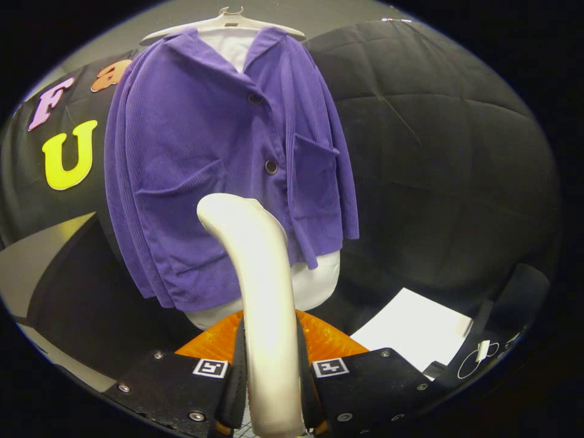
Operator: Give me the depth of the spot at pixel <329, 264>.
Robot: The depth is 38.6 centimetres.
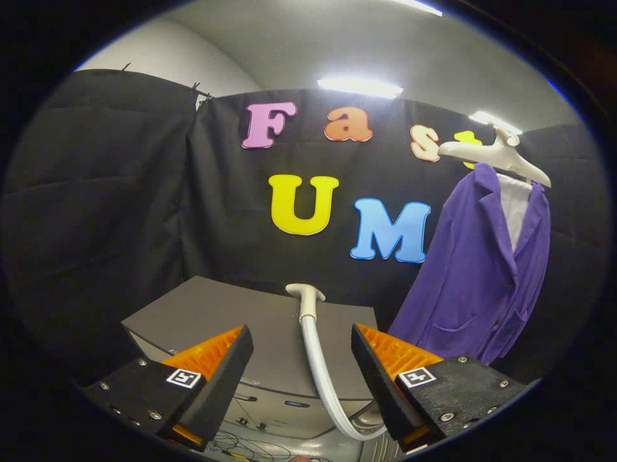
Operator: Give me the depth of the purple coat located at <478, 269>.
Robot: The depth is 33.1 centimetres.
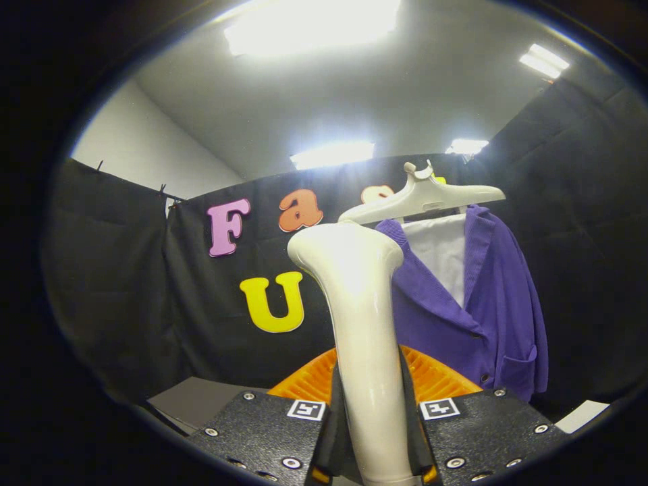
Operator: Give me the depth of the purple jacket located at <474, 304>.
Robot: The depth is 32.8 centimetres.
